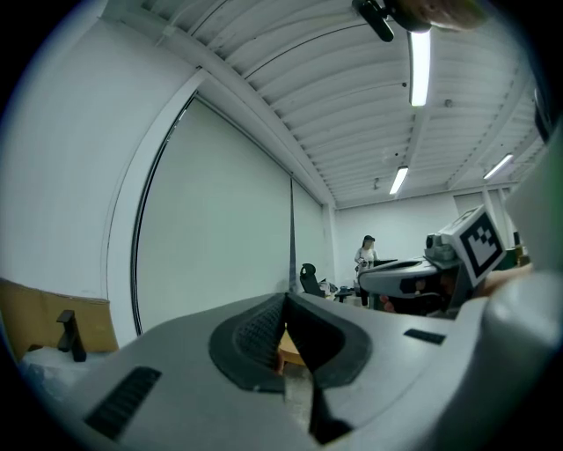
depth reading for pixel x=197, y=299 ... 2.4 ft
farther item, pixel x=330, y=158 vs pixel x=346, y=144 ... pixel x=330, y=158
viewer distance to pixel x=296, y=220 ... 7.2 ft
camera proximity pixel x=315, y=126 vs pixel x=327, y=200 ... pixel x=315, y=126
pixel x=367, y=201 distance from lens ... 12.7 ft
